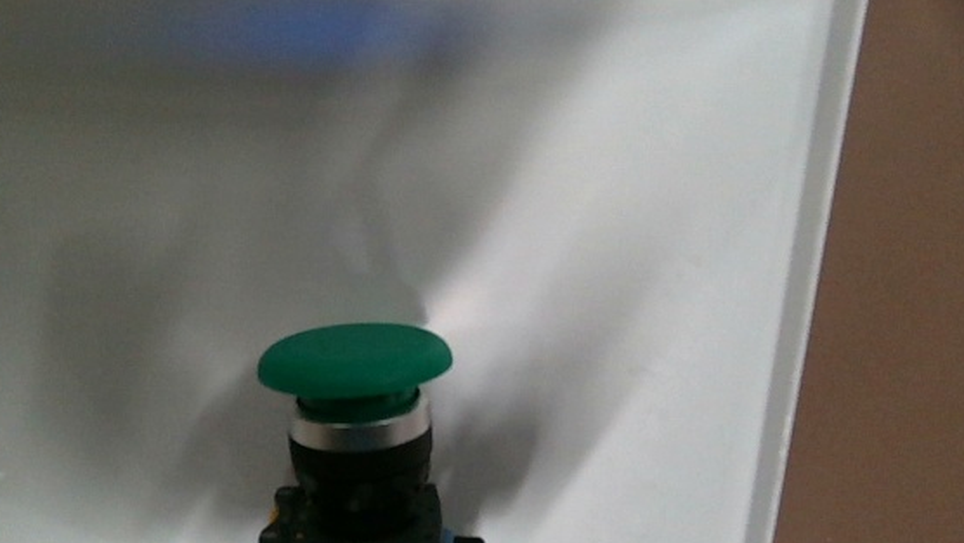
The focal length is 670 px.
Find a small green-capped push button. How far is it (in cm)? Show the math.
Position in the image: (351, 372)
Endpoints: (259, 372), (442, 372)
Apparent span = 442 − 259 = 183 px
Real span ≈ 3.6 cm
Depth = focal length × real span ÷ apparent span = 670 × 3.6 ÷ 183 = 13.2 cm
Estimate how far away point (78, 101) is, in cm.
14.3
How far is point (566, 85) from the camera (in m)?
0.154
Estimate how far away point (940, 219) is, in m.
0.242
